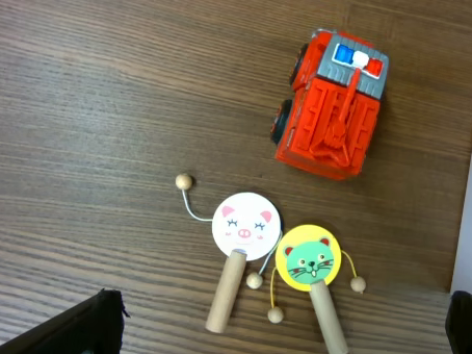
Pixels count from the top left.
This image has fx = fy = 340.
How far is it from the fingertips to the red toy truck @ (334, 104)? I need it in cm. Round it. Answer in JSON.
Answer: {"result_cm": 13}
